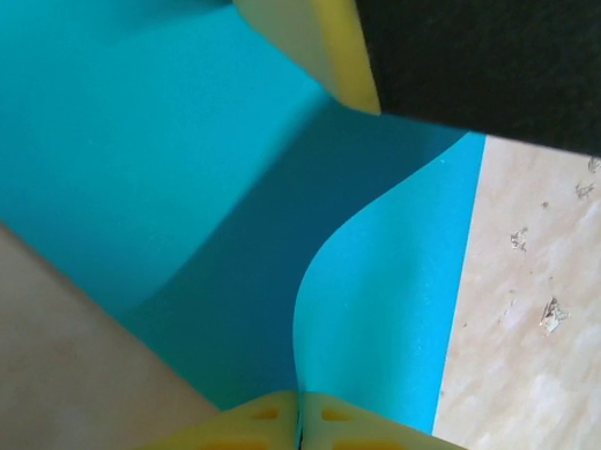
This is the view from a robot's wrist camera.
Operator: Which is nearer to us in this shot, pixel 517,320 or pixel 207,351?
Robot: pixel 207,351
Operator: Seen from the camera, which is farther off, pixel 186,58 or pixel 447,278?
Robot: pixel 447,278
Operator: Report the depth value at pixel 336,186. Measure in cm. Number only.
Robot: 9.8
Operator: Tell me how far into the scene pixel 220,167 sits, measured from the camera. Measure in cm. Number only.
Robot: 8.6
Operator: From this vantage point, how far off is pixel 350,410 (cm)? Number only.
Robot: 7.9
